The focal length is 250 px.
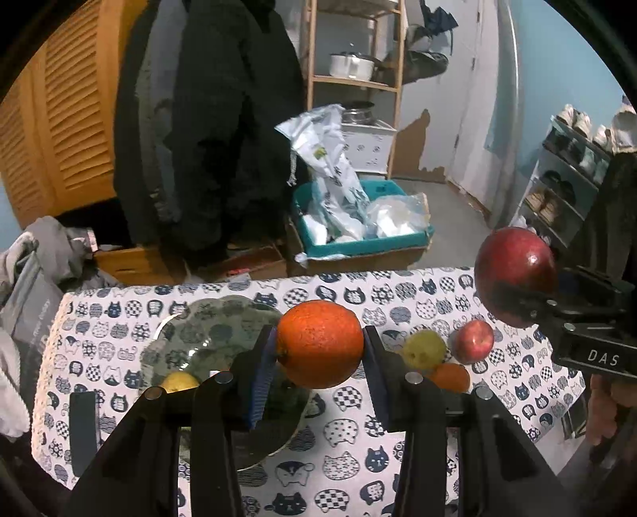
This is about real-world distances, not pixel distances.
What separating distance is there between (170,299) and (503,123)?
199.2 cm

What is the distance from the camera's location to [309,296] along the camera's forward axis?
0.39 metres

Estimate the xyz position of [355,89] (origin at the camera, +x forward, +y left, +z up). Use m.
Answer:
(0.806, -0.159, 0.741)

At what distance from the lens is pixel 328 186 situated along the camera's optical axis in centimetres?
55.2

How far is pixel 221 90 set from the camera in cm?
37.2

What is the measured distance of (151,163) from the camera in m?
0.42

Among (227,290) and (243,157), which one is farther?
(243,157)

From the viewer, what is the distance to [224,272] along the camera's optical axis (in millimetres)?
794

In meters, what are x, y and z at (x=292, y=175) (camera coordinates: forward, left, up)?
(0.508, 0.053, 0.205)

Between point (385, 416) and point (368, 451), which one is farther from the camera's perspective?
point (368, 451)

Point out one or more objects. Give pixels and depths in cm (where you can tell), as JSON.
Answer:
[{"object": "small red apple", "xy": [474, 341], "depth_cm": 31.1}, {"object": "teal crate", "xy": [360, 243], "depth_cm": 54.9}, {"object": "table", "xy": [398, 457]}, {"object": "big orange", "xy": [321, 344], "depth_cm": 10.0}]

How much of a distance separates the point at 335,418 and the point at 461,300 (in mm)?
338

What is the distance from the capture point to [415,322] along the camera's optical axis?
0.39m

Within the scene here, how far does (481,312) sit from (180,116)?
2.383ft

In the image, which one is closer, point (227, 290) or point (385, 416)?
point (385, 416)

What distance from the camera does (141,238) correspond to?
0.53 metres

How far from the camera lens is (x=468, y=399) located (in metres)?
0.06

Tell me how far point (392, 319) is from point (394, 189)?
20.08 inches
